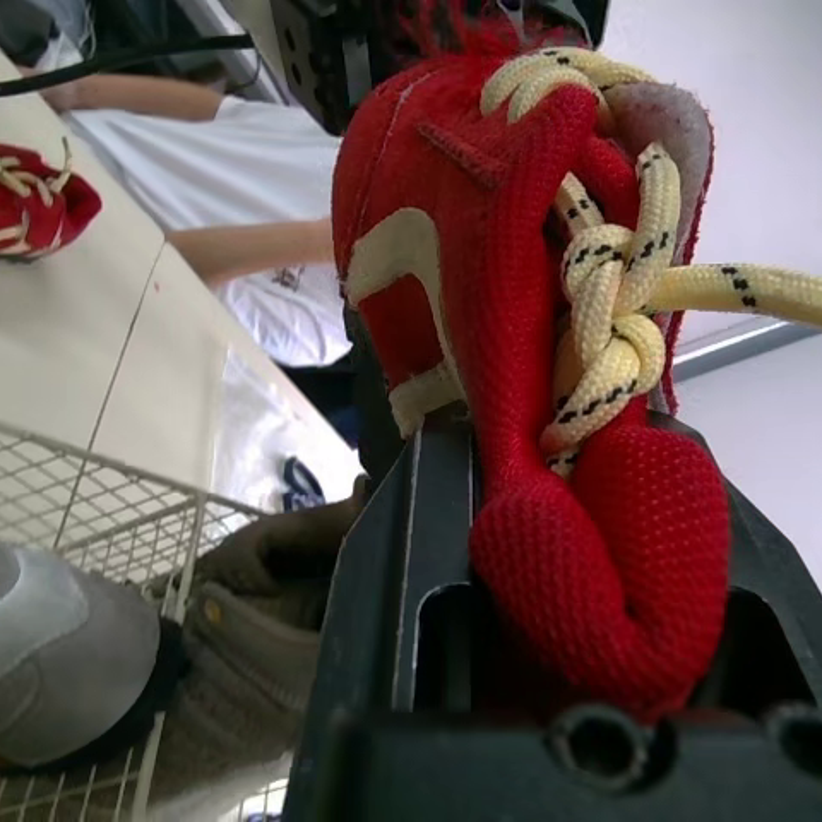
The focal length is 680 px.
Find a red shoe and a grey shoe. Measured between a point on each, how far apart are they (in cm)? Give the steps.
Red shoe: pixel (4, 204), depth ≈ 41.1 cm
Grey shoe: pixel (57, 667), depth ≈ 19.4 cm
Gap in the image plane ≈ 26.3 cm
Depth gap = 41.1 − 19.4 = 21.7 cm
Total distance = √(gap in the image plane² + depth gap²) = √(26.3² + 21.7²) = 34.1 cm
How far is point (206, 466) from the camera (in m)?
0.552
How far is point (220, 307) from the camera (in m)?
0.700
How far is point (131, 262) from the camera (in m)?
0.587
